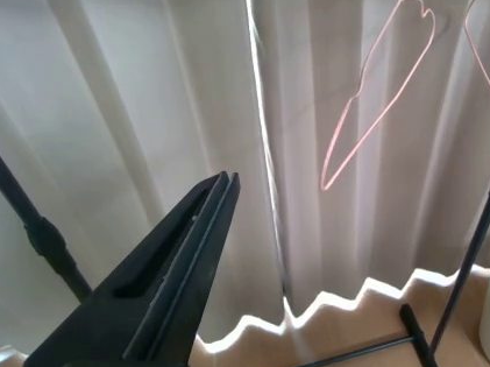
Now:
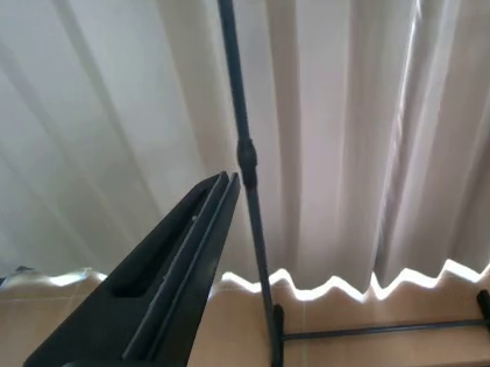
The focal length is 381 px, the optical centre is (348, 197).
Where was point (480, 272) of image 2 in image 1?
[401, 286]
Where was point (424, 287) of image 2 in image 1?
[344, 309]
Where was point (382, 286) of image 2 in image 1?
[295, 314]
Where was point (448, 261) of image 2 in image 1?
[368, 279]
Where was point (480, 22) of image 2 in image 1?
[331, 39]
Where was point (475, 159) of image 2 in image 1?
[365, 179]
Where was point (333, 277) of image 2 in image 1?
[244, 317]
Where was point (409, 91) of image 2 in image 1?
[269, 121]
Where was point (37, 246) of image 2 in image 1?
out of view
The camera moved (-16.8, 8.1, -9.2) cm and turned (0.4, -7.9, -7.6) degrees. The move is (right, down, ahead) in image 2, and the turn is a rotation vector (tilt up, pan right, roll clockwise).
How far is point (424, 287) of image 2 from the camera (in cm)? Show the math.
In image 1: (344, 309)
Lens distortion: small
With the camera's turn undone = (344, 309) rotated by (-0.4, 7.9, 7.6) degrees = (382, 314)
Disparity in x = 382 - 424 = -42 px
Pixels from centre = 382 - 348 = 34 px
Depth = (focal length * move right - pixels from centre * move ahead) / disparity = (381 * (-16.8) - 34 * (-9.2)) / (-42) = (-6400.8 - (-312.8)) / (-42) = -6088 / (-42) = 145.0 cm
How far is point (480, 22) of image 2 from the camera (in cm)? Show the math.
In image 1: (331, 39)
Lens distortion: small
With the camera's turn undone = (331, 39) rotated by (-0.4, 7.9, 7.6) degrees = (404, 44)
Disparity in x = 404 - 480 = -76 px
Pixels from centre = 404 - 348 = 56 px
Depth = (focal length * move right - pixels from centre * move ahead) / disparity = (381 * (-16.8) - 56 * (-9.2)) / (-76) = (-6400.8 - (-515.2)) / (-76) = -5885.6 / (-76) = 77.4 cm
